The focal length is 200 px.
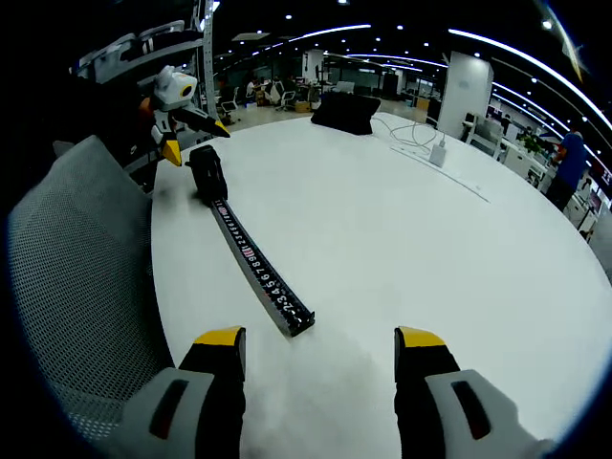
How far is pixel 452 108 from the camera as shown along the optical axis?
11.153ft

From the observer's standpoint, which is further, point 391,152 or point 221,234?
point 391,152

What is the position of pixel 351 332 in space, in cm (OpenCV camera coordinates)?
(3.3, 8.6, 16.3)

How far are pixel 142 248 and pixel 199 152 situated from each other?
0.574 ft

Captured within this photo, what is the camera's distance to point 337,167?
388mm

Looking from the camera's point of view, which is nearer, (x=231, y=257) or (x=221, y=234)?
(x=231, y=257)

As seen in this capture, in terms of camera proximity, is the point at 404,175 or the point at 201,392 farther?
the point at 404,175

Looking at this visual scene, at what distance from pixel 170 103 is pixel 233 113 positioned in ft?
17.550

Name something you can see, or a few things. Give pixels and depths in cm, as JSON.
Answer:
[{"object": "case", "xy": [206, 171], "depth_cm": 26.7}, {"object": "blade", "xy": [259, 273], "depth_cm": 19.1}]

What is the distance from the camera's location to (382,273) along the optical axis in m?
0.208

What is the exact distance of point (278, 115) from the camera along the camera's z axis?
396.3 centimetres

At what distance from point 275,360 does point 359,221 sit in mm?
200

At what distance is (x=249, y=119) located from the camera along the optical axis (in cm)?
381.7

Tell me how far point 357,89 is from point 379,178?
6.296m

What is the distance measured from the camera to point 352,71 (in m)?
4.524

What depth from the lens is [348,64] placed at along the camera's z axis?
4.385 meters

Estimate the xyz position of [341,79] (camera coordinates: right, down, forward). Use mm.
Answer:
(829, -4604, 4701)

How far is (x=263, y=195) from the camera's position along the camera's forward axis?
31.3cm
